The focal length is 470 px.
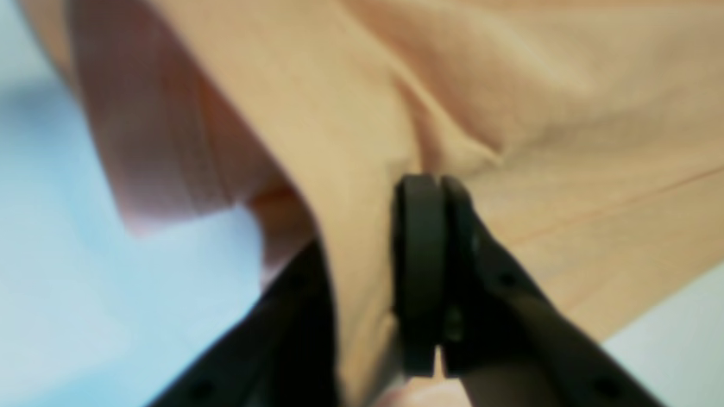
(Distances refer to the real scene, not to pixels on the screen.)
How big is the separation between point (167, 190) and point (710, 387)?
21.9 cm

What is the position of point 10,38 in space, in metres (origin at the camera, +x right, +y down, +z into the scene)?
(-0.078, -0.037, 0.115)

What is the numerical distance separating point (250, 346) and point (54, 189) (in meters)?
0.076

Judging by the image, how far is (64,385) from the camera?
0.116 metres

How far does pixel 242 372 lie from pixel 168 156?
0.243 ft

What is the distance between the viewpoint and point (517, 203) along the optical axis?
0.482 feet

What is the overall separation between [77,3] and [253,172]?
5.5 cm

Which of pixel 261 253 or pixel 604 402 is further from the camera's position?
pixel 261 253

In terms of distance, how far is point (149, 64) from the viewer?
123 millimetres

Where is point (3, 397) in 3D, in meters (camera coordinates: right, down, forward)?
(-0.082, 0.045, 0.112)

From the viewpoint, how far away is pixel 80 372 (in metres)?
0.118

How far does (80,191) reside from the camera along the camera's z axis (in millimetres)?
121

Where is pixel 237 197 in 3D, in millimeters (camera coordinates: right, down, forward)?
(-30, -1, 121)

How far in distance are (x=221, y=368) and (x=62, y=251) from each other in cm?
7.3

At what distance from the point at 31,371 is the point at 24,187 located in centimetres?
4.3

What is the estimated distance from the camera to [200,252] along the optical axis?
12.6 centimetres

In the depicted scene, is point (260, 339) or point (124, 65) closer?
point (260, 339)

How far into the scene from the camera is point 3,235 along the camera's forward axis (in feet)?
0.379

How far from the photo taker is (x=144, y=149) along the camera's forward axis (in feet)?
0.406

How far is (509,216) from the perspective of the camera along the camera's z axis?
0.479 ft
